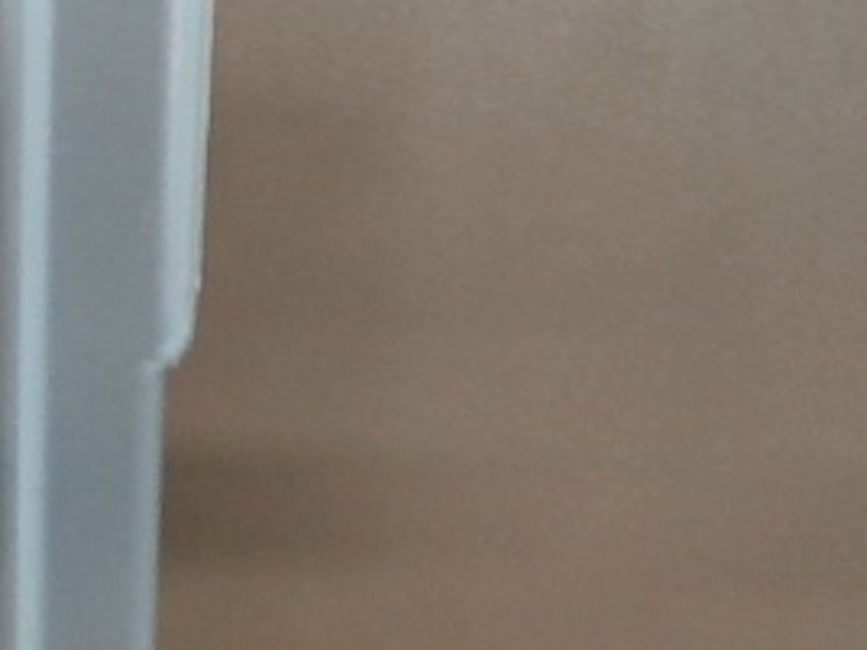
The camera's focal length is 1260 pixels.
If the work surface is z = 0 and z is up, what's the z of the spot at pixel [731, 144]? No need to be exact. approx. 0 cm
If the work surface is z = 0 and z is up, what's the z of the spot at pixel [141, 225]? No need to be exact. approx. 13 cm
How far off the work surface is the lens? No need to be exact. approx. 30 cm
